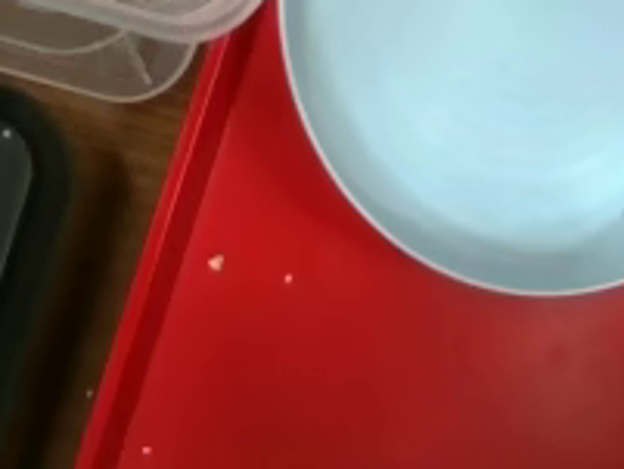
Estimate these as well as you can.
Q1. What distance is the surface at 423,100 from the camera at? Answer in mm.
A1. 329 millimetres.

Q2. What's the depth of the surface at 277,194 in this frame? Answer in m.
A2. That's 0.321 metres.

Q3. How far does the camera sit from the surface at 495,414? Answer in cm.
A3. I'd estimate 35.5 centimetres.

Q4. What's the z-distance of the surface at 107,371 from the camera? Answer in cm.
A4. I'd estimate 30.3 centimetres.

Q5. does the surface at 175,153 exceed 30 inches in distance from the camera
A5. nope

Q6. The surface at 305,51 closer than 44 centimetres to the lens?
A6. yep

